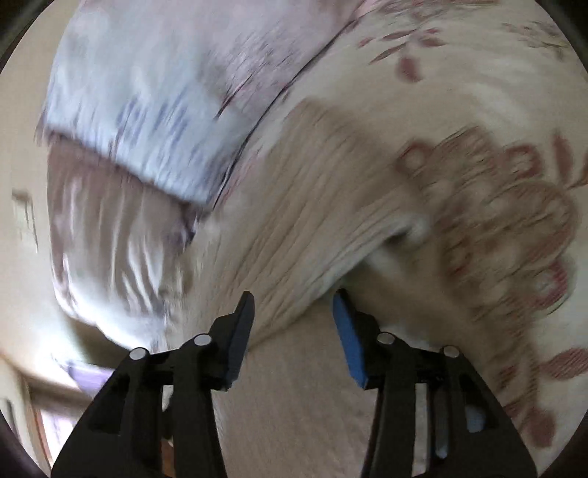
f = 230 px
- Figure out whether the spot at pixel column 122, row 113 or the spot at pixel column 452, row 303 is nearer the camera. Tell me briefly.
- Should be the spot at pixel column 452, row 303.
- distance from camera to the spot at pixel column 107, row 250? Tell me briefly.
- Estimated at 11.4 inches.
- Determine whether the spot at pixel column 236, row 118 is positioned farther from the camera than the spot at pixel column 215, row 194.
- No.
- please estimate depth for the spot at pixel column 253, row 343
Tell me briefly.
- Around 6.6 inches.
- Find the real distance, not the image one, between the spot at pixel column 236, row 118 and the spot at pixel column 253, row 343. Answer in a sentence.
- The distance is about 9.9 inches.
